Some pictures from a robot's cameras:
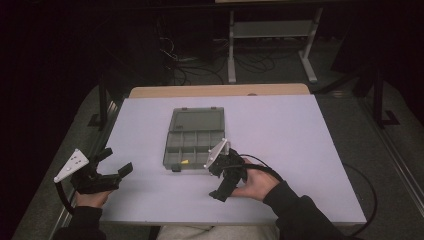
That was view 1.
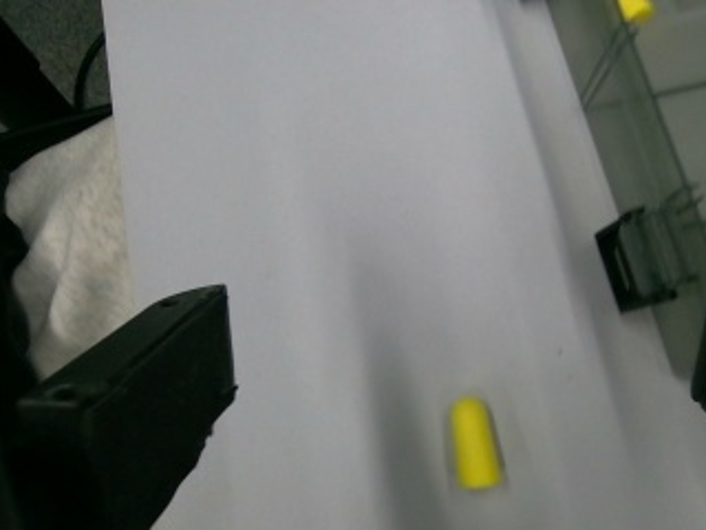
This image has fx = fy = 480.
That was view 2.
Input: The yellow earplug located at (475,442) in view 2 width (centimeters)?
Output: 1 centimetre
